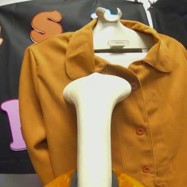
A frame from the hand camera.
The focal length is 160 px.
**Distance of the garment steamer at (94,150) from the lens?**
4.6 in from the camera.

**The garment steamer at (94,150) to the orange-brown buttoned shirt at (163,116), how far?**
Roughly 9.3 in.

**Compare the depth of pixel (83,164) and the orange-brown buttoned shirt at (163,116); which is closer to the camera?**
That would be pixel (83,164).

**What depth would a depth sensor at the camera report for pixel (150,17)?**
Looks like 43.7 in.

**Verify: pixel (110,18) has smaller depth from the camera than pixel (160,154). Return a boolean.**
false

**which is nearer, pixel (182,4) or pixel (75,42)**
Pixel (75,42) is nearer the lens.

**How far is pixel (150,17) located from pixel (110,18)?**
Approximately 40.5 in.

**What distance is pixel (4,110) from the camera at?**
I'd say 29.4 in.

